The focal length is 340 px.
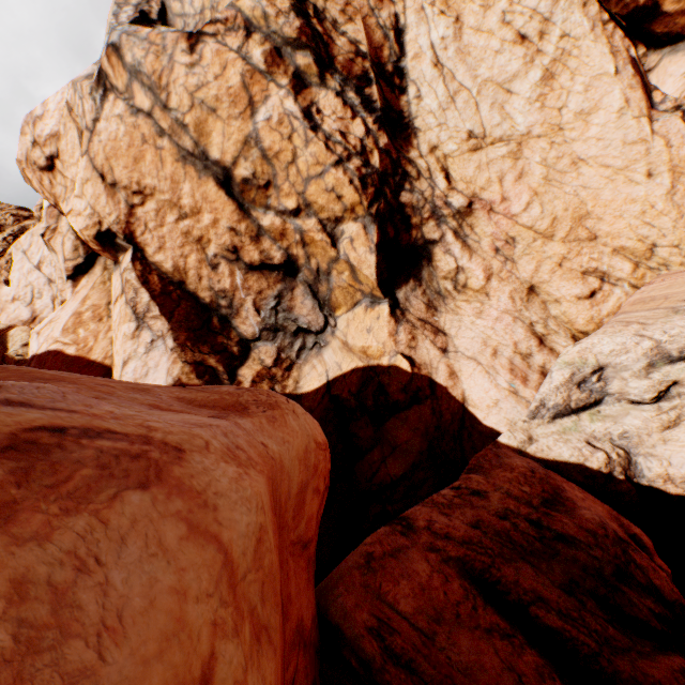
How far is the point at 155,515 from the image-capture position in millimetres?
1885

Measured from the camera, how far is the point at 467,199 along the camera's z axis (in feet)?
47.7

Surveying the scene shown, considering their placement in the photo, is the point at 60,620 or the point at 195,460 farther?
the point at 195,460

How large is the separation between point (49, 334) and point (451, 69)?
2373 cm

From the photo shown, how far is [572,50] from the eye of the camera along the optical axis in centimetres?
1445

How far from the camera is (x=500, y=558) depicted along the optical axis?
21.4ft

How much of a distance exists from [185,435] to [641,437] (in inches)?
469

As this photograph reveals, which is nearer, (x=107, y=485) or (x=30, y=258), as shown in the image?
(x=107, y=485)

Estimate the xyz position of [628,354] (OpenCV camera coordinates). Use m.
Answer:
(8.08, 0.35, 9.66)

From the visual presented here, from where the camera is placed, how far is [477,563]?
6551 millimetres

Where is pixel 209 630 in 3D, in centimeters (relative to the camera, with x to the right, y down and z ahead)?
(-63, 136, 162)

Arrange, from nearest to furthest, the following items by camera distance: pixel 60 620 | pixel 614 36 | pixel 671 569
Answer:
pixel 60 620, pixel 671 569, pixel 614 36

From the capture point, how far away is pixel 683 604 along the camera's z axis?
20.7ft

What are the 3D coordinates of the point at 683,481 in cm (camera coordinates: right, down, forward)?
(908, 369, 912)

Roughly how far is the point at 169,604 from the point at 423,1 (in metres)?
21.4

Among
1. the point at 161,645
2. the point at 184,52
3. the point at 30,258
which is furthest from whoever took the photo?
the point at 30,258

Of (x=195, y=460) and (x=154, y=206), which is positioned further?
(x=154, y=206)

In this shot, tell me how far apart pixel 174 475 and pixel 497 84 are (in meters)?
19.3

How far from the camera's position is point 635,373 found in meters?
9.59

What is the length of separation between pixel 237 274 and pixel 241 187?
382 centimetres

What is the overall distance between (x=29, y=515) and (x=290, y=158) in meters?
14.6

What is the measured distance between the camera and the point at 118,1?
14.4 metres

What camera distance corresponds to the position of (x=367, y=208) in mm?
13648
